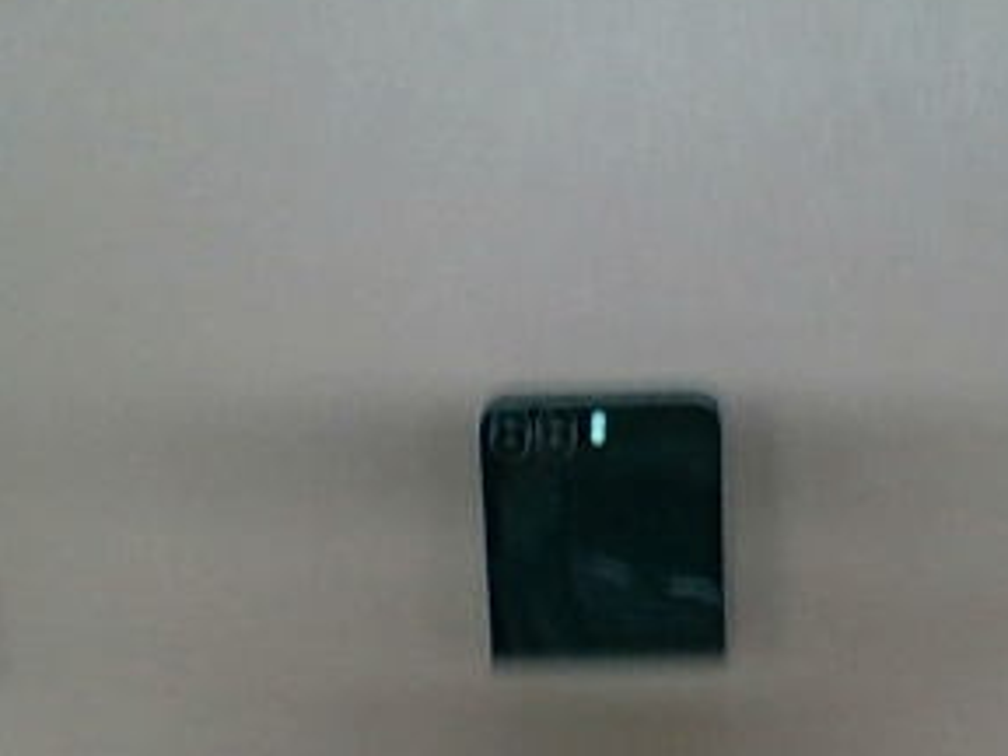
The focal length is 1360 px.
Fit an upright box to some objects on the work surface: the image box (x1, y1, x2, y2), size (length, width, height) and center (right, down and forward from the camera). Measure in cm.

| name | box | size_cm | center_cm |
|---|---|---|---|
| black smartphone | [480, 392, 724, 662] | [7.9, 6.8, 2.2] | [3.0, 4.2, 39.9] |

